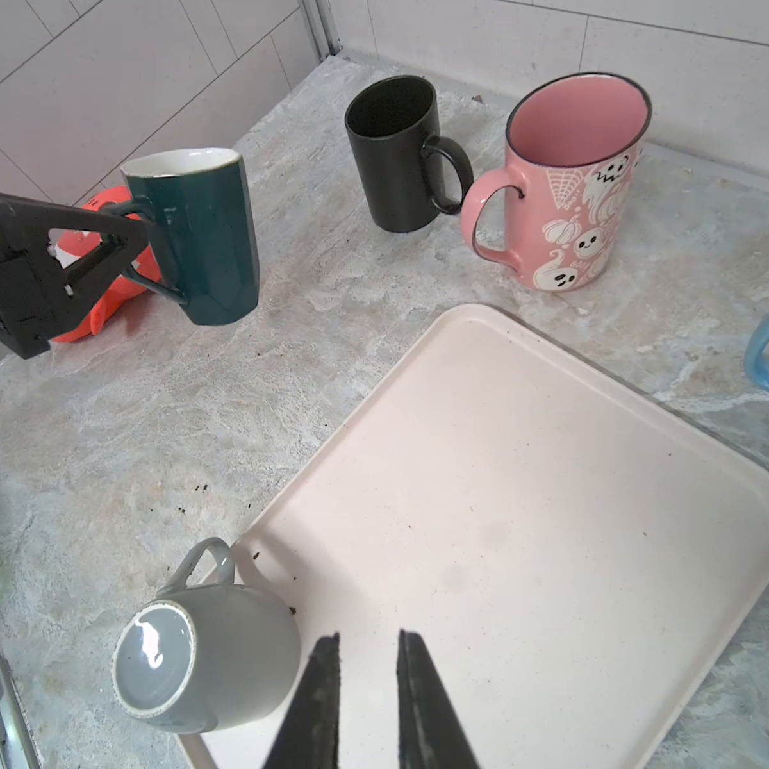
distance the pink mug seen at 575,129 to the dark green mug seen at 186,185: 278 mm.
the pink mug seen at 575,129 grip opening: 86 mm.
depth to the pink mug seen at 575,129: 317 mm.
